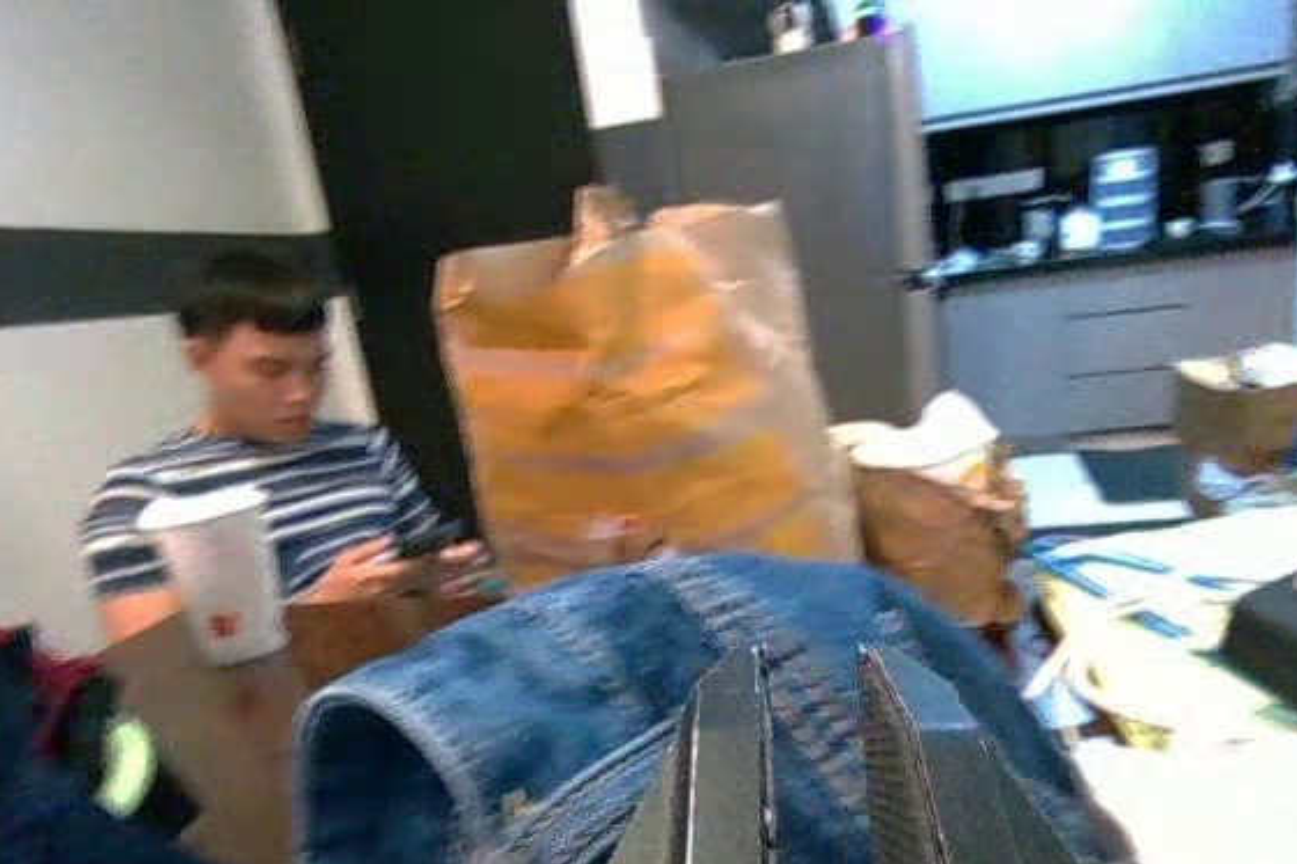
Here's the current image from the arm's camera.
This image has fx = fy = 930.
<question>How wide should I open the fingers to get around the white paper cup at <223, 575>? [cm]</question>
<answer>8 cm</answer>
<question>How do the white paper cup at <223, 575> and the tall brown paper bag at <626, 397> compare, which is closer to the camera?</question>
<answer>the tall brown paper bag</answer>
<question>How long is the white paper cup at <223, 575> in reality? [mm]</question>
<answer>126 mm</answer>
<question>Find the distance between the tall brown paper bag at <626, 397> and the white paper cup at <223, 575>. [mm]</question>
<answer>447 mm</answer>
